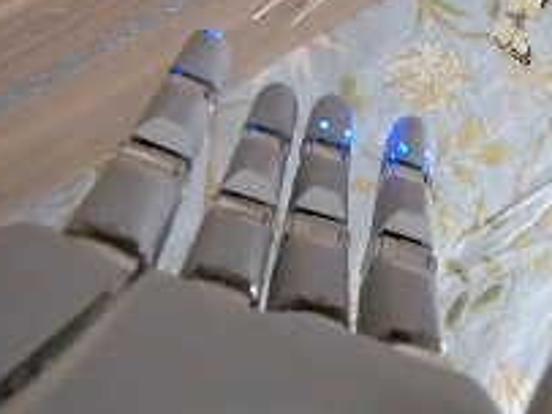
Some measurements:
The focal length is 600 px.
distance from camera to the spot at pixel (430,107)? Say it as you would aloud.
Sixty-one centimetres

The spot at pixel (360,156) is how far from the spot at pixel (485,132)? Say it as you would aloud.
Fourteen centimetres

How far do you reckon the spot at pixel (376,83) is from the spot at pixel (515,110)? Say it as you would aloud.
Fifteen centimetres

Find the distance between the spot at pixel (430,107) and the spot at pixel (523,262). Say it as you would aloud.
Eighteen centimetres

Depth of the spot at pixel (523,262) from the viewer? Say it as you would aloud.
Sixty-one centimetres

